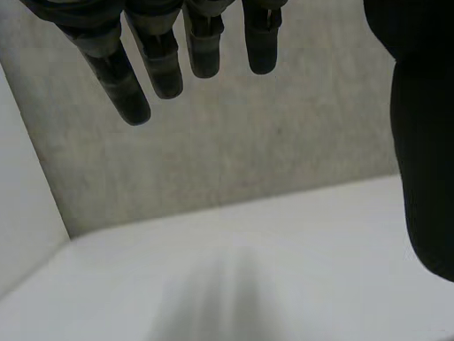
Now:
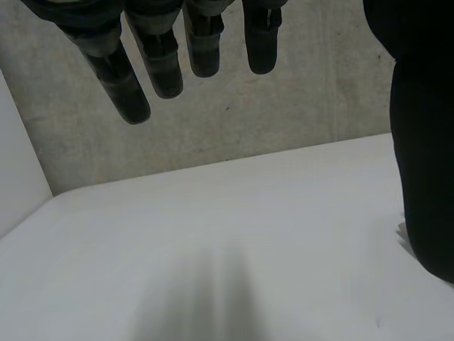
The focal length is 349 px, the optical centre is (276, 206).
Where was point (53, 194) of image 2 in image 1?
[70, 237]
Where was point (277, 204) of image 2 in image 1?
[365, 275]
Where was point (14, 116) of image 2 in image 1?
[27, 148]
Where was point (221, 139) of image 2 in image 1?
[271, 170]
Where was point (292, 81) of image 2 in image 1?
[361, 96]
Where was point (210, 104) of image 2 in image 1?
[258, 127]
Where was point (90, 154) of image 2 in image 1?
[115, 190]
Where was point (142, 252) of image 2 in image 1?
out of view
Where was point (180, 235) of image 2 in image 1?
[226, 329]
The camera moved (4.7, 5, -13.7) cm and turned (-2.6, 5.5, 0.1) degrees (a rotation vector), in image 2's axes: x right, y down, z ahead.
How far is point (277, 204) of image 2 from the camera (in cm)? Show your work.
In image 1: (365, 275)
Lens distortion: small
Corrected for the turn = (365, 275) rotated by (2.6, -5.5, -0.1) degrees = (330, 257)
Shift in x = 330 - 277 = 53 px
Pixels from centre = 330 - 276 = 54 px
Depth = (focal length * move right - pixels from centre * move ahead) / shift = (349 * 4.7 - 54 * (-13.7)) / 53 = (1640.3 - (-739.8)) / 53 = 2380.1 / 53 = 44.9 cm
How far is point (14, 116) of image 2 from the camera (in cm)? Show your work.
In image 1: (27, 148)
Lens distortion: small
Corrected for the turn = (27, 148) rotated by (2.6, -5.5, -0.1) degrees = (-30, 127)
Shift in x = -30 - 14 = -44 px
Pixels from centre = -30 - 276 = -306 px
Depth = (focal length * move right - pixels from centre * move ahead) / shift = (349 * 4.7 - (-306) * (-13.7)) / (-44) = (1640.3 - 4192.2) / (-44) = -2551.9 / (-44) = 58.0 cm
